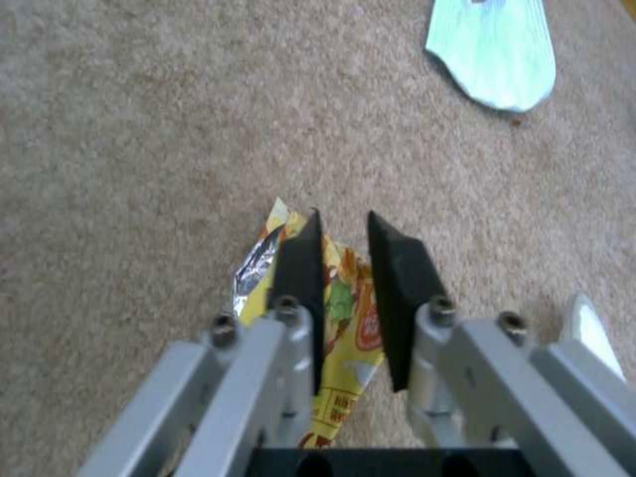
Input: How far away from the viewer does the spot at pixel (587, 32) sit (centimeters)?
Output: I'd say 51.7 cm.
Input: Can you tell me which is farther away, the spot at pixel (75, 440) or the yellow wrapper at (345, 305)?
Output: The yellow wrapper at (345, 305).
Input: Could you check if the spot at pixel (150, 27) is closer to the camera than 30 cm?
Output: yes
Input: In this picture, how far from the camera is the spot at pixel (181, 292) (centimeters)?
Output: About 13.5 cm.
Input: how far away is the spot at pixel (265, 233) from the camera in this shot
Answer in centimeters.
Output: Maybe 15.4 cm.
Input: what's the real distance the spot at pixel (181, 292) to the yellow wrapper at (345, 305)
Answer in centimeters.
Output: 7.1 cm
